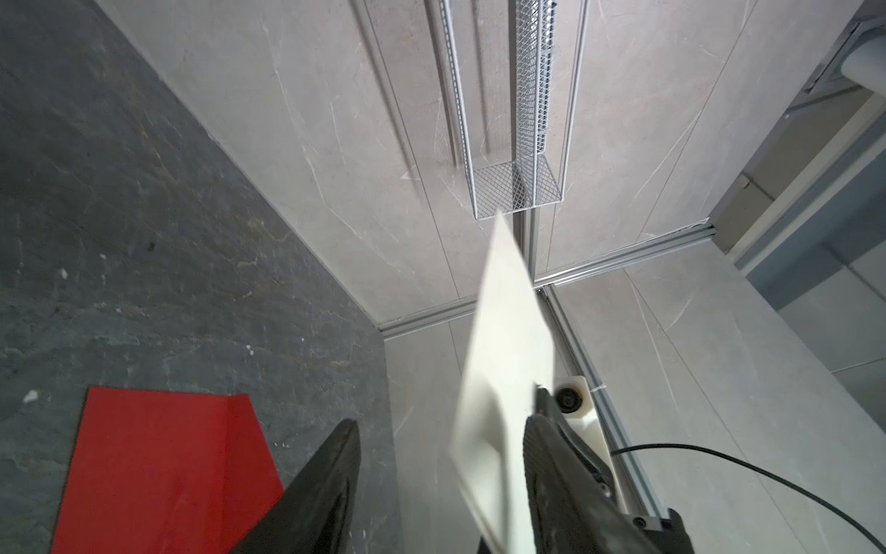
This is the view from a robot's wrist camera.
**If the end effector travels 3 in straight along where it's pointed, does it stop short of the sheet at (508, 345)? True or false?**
False

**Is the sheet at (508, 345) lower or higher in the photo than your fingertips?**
Higher

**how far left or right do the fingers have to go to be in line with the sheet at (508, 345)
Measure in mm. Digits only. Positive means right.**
+28

